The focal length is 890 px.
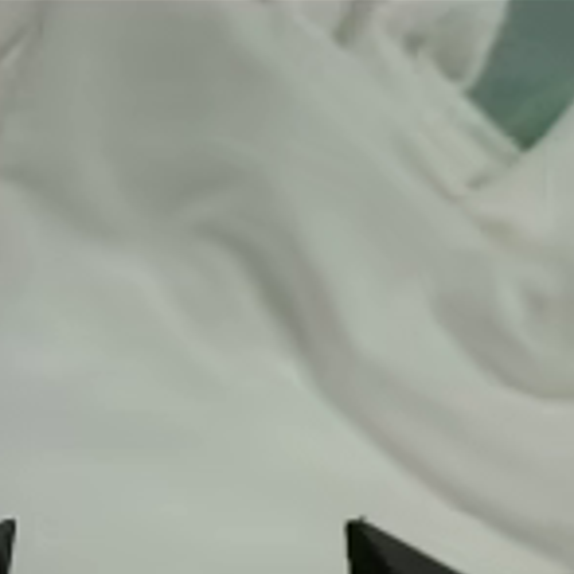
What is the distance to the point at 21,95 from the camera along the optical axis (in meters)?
0.255

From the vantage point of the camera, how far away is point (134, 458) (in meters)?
0.256

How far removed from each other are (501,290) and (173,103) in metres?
0.113

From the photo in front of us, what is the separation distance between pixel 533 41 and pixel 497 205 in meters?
0.050

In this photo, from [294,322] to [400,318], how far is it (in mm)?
32

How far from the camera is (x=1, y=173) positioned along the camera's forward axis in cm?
25.2

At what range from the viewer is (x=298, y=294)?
0.269m

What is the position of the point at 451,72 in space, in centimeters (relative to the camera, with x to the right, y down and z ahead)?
(4.8, -6.4, 28.5)

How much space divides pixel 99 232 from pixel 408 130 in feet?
0.319

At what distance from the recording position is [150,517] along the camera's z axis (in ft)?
0.840

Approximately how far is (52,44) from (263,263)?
0.087 metres

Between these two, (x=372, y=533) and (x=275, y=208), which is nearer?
(x=372, y=533)

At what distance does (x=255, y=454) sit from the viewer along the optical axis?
0.867ft

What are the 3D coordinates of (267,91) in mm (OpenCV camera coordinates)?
(-6, -57, 268)

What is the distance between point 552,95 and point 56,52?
0.150 m

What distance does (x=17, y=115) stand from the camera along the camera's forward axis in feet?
0.834

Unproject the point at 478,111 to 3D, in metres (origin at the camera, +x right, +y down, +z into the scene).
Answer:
(0.057, -0.052, 0.286)

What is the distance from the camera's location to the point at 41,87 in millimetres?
256

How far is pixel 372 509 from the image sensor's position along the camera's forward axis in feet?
0.899

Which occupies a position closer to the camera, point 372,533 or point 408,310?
point 372,533

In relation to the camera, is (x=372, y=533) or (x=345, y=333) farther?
(x=345, y=333)
